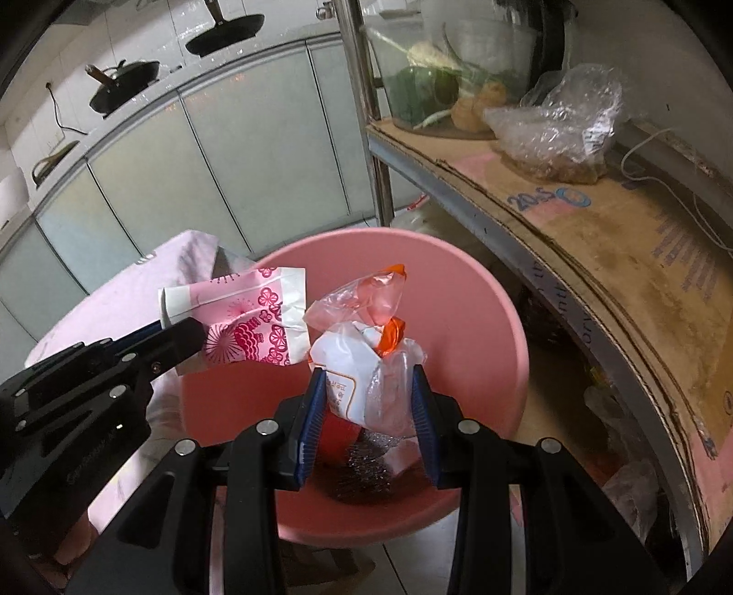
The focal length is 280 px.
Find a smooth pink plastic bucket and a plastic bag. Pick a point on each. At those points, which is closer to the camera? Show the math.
Smooth pink plastic bucket: pixel (456, 311), depth: about 20.5 cm
Plastic bag: pixel (365, 354), depth: about 10.9 cm
Compare the depths: 10.9 < 20.5
Closer: plastic bag
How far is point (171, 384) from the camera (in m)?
0.168
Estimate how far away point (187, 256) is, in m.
0.266
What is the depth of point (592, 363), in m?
0.143
